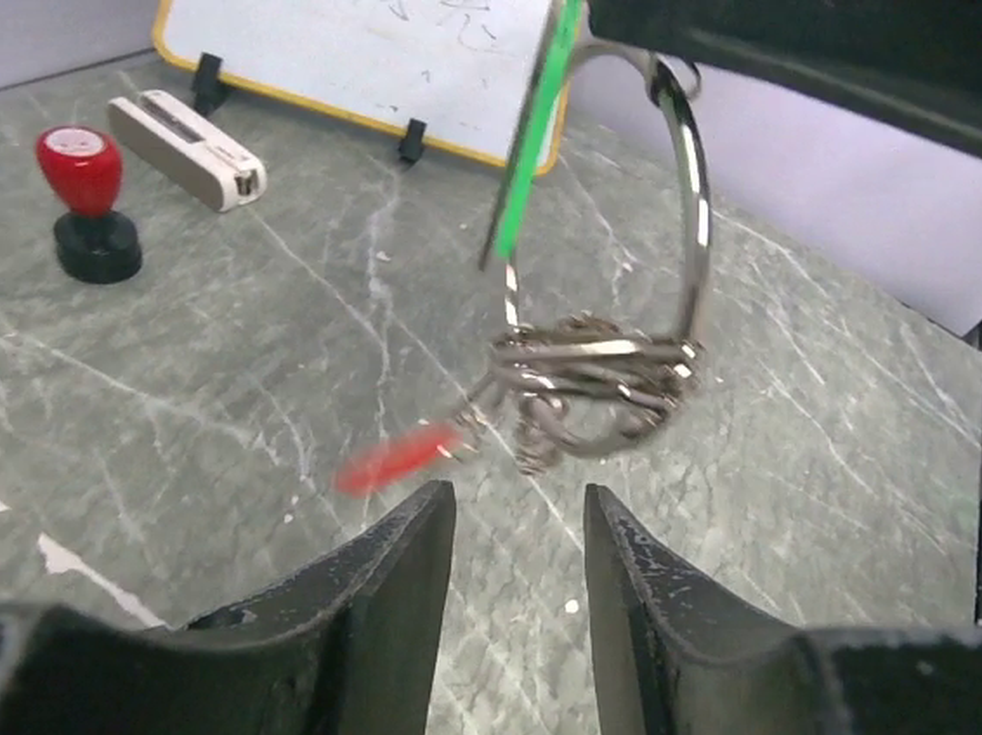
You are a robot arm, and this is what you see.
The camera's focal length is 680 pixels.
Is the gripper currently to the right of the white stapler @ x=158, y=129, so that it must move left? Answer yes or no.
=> yes
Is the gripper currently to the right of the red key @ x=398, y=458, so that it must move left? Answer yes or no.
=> yes
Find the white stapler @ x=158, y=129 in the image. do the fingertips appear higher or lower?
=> lower
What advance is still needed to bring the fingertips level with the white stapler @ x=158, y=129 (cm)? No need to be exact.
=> 33 centimeters
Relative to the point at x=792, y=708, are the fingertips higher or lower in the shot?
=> higher
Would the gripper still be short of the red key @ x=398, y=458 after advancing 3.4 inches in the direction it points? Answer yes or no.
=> yes
